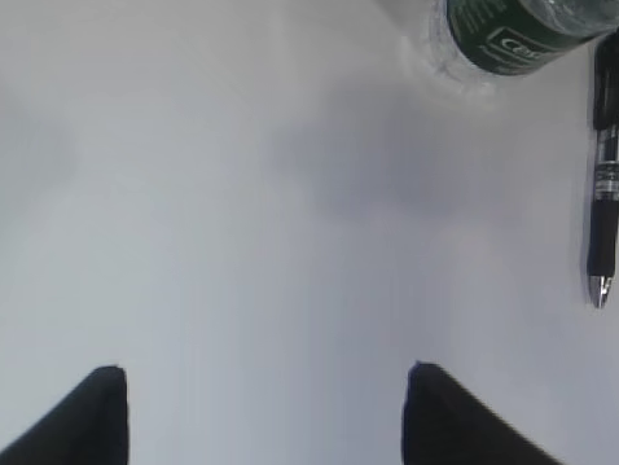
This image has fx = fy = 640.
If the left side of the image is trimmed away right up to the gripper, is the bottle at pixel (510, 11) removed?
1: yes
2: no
2

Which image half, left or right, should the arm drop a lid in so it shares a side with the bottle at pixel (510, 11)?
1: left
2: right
2

